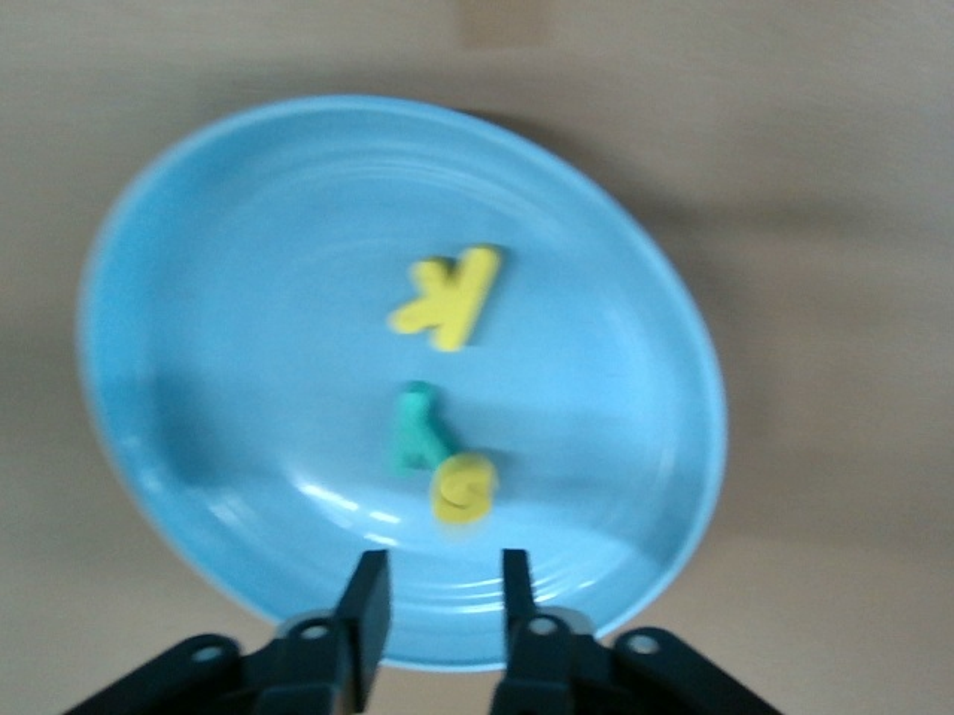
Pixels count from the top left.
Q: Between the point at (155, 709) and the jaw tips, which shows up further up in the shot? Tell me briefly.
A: The jaw tips are further up in the shot.
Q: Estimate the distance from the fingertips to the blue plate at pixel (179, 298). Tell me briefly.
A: Looks like 118 mm.
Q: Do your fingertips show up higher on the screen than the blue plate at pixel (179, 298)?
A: No.
